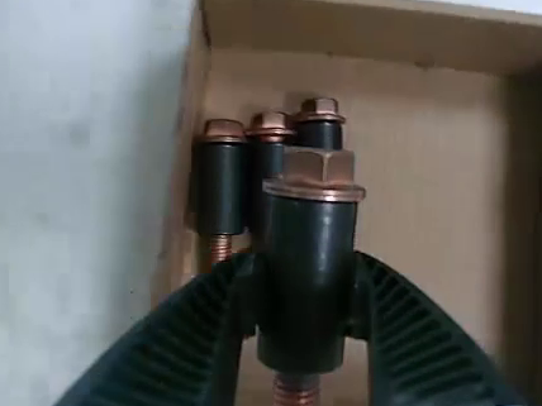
Query: Who is nearer to the camera, the point at 315,338 or the point at 498,73?
Result: The point at 315,338.
Query: Not the pixel distance, the real one: how far is the point at 205,238 from the open cardboard box located at 402,25? Roughly is fine.
Result: 0.11m.
Query: Measure the straight-line distance from the point at 315,338 to the point at 236,149. Roughly is fine.
Result: 0.10m.
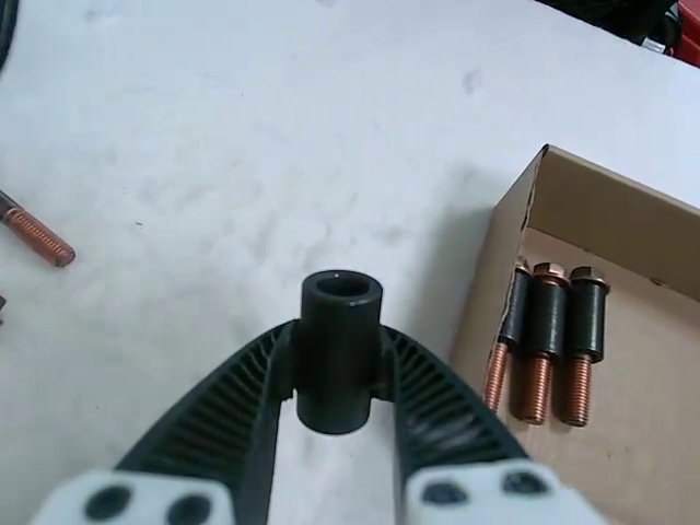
Query: Who is nearer to the camera, the black cylindrical sleeve located at 340,361 or the point at 457,323?
Result: The black cylindrical sleeve located at 340,361.
Query: Not the pixel distance, the real one: how far is the black cylindrical sleeve located at 340,361 from the point at 144,115? Roughly is fine.
Result: 0.20m.
Query: Measure the straight-line distance from the point at 374,57 to the brown cardboard box located at 656,415. Roughly is fine.
Result: 0.25m.
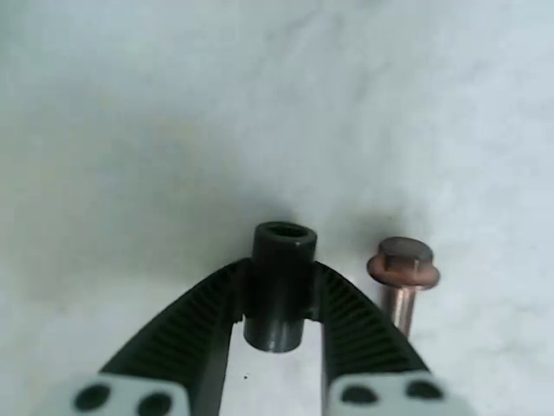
Query: Not the pixel distance, the real one: how far is the table located at 131,104 from the copper bolt located at 404,264? Roughly is fine.
Result: 0.10m.
Query: Measure the straight-line distance from the black sleeve located at 279,251 to the point at 234,315. Roughly is fine.
Result: 0.02m.
